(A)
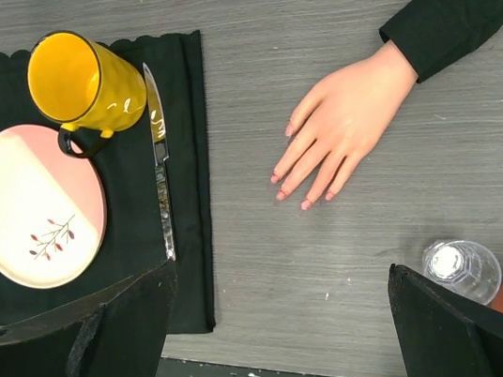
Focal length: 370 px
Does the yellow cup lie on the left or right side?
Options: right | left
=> left
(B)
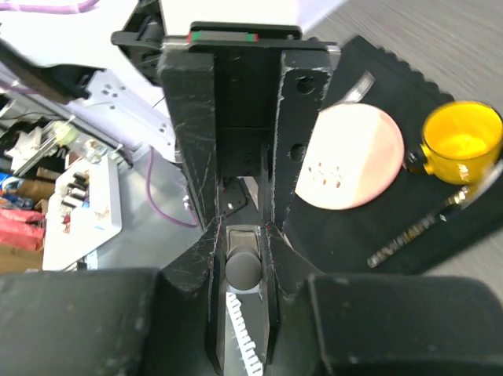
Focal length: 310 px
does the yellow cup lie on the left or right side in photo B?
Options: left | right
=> right
